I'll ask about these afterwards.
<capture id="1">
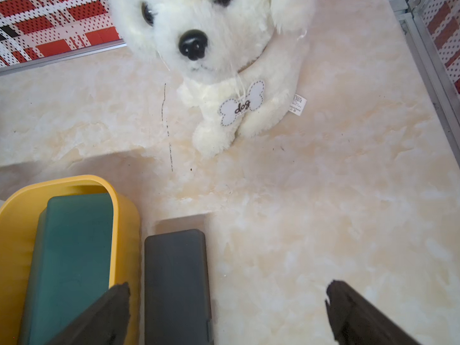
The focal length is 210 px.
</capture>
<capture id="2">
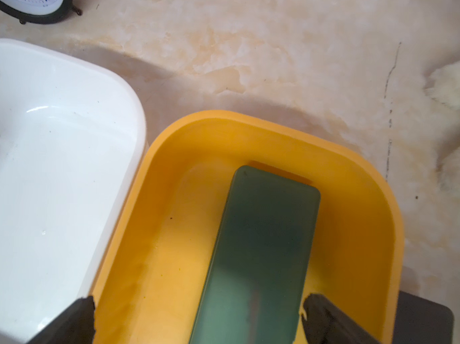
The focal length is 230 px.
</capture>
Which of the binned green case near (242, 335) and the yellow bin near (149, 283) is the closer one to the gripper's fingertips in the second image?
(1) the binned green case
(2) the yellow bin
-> 1
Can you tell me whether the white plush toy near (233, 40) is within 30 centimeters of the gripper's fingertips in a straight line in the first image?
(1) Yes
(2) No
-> 1
